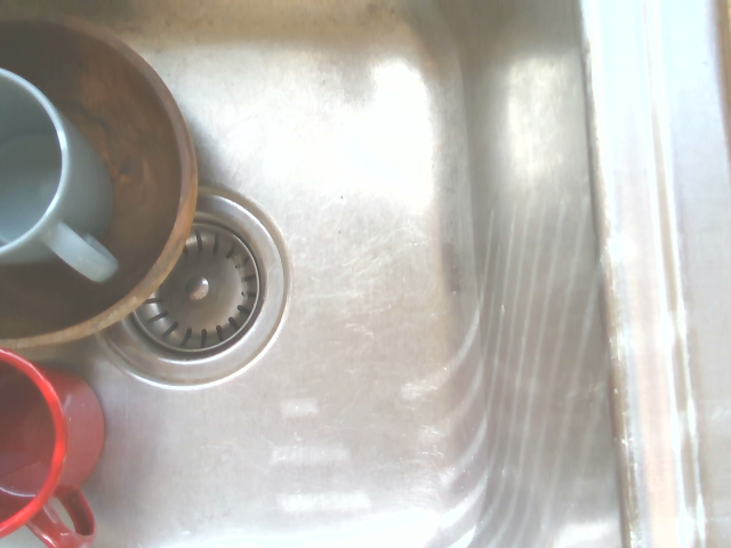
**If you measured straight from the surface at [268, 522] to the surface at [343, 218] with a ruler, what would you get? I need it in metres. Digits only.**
0.179

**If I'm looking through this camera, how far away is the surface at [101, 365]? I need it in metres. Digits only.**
0.399

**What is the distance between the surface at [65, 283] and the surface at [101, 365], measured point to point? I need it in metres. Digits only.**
0.052

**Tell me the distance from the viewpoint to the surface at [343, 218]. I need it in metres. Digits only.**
0.408

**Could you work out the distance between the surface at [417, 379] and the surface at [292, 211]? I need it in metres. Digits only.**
0.123

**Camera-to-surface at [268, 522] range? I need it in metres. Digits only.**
0.396

